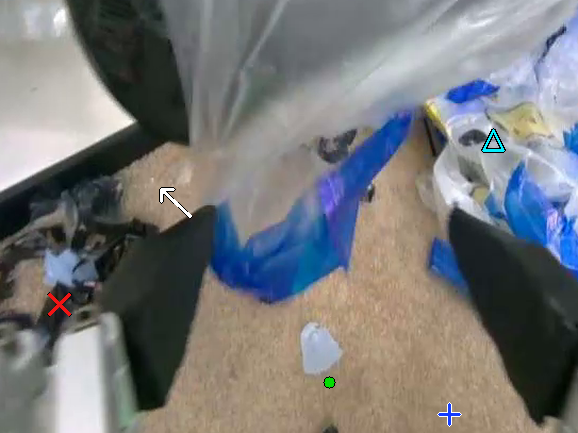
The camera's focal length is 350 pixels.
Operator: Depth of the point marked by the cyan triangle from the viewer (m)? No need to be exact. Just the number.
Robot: 0.61
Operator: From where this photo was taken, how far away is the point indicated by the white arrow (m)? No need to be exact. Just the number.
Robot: 0.51
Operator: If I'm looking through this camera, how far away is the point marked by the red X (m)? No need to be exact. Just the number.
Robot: 0.40
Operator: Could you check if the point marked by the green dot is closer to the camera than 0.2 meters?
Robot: no
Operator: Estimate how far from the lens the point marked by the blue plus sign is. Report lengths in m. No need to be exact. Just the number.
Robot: 0.45
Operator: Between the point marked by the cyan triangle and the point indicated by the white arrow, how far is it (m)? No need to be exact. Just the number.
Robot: 0.57
